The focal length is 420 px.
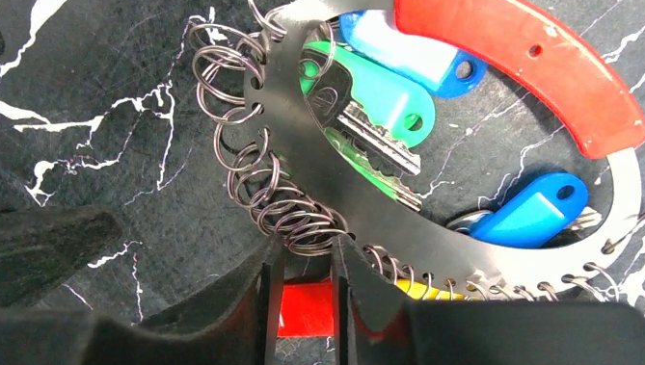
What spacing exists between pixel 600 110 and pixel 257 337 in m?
0.109

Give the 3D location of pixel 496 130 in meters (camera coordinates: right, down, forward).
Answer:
(0.057, -0.017, 0.138)

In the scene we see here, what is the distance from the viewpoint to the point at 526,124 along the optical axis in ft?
0.446

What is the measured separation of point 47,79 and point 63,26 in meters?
0.020

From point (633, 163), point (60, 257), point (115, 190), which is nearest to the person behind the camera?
point (60, 257)

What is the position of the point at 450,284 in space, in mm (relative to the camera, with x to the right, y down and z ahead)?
(44, 35, 143)

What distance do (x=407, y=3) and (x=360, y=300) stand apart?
0.078 m

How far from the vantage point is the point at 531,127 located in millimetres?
136

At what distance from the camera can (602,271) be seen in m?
0.140

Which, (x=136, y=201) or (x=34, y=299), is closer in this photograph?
(x=34, y=299)

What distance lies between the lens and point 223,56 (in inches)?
5.42

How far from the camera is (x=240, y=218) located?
0.160m

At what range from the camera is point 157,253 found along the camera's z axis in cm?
17.0

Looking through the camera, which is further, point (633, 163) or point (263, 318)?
point (633, 163)

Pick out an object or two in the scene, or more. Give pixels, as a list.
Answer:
- keyring (371, 219)

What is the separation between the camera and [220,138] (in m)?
0.150

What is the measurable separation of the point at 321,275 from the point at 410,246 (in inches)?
1.63

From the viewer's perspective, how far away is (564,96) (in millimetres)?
114
